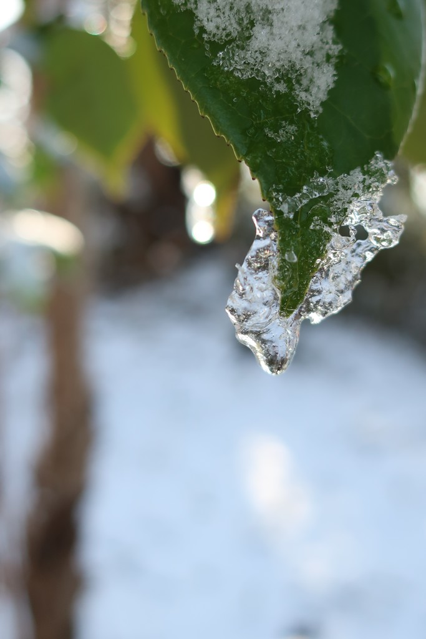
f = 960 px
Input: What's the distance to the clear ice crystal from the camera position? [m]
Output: 0.128 metres
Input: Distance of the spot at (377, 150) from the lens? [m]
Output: 0.117 metres
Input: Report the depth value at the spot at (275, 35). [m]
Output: 0.116 metres
